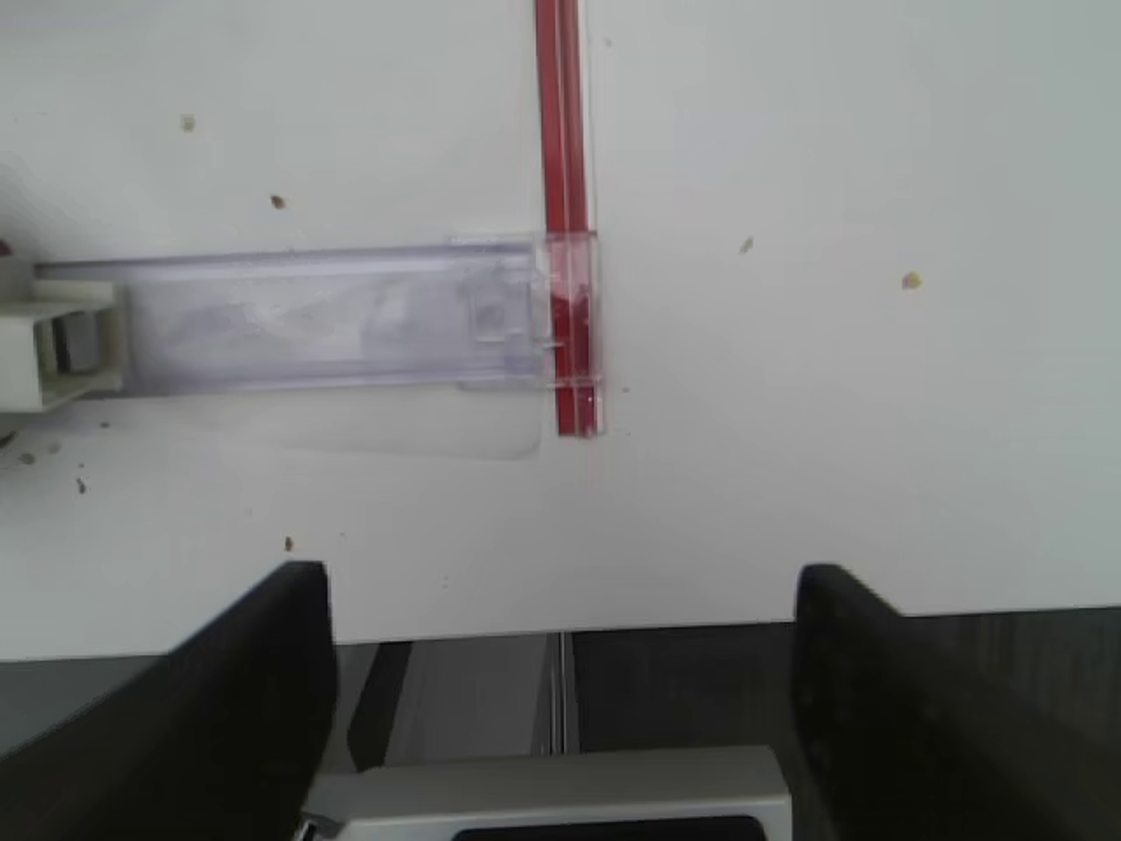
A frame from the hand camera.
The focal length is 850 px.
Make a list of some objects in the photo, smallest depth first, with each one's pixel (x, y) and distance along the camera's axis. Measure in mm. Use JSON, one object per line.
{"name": "white plastic part", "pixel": [62, 342], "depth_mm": 190}
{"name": "red strip", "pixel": [557, 35], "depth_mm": 201}
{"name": "clear plastic box", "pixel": [522, 310], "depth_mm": 214}

